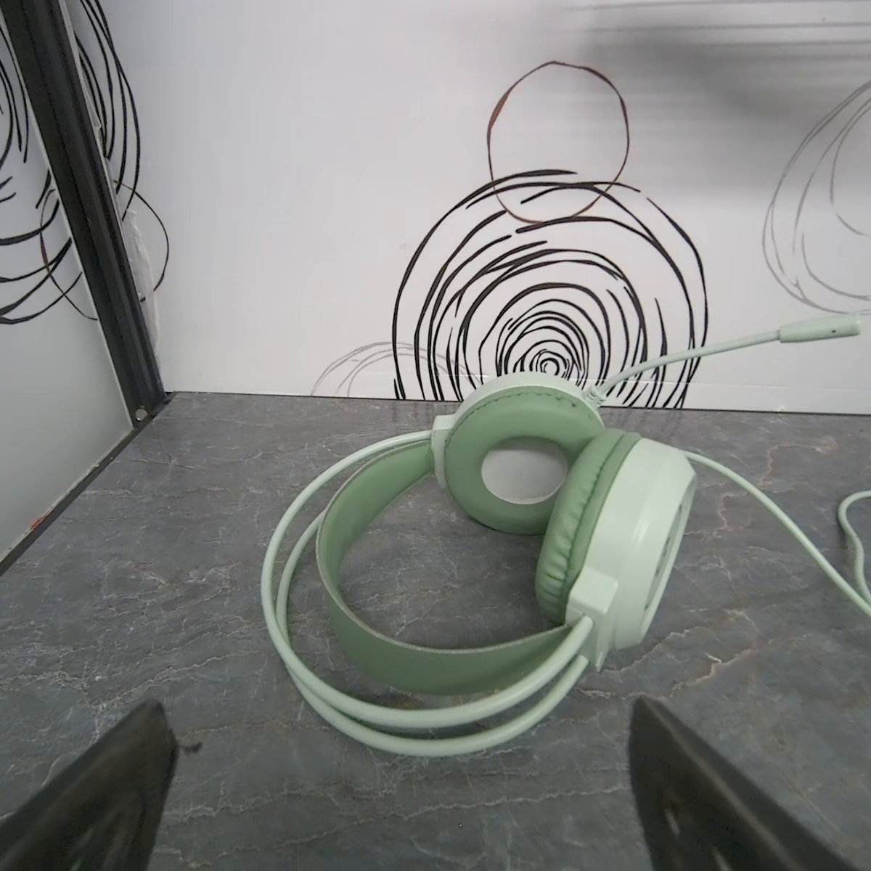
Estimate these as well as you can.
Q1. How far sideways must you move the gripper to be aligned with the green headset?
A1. right 0.078 metres

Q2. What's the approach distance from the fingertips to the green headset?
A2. 0.196 metres

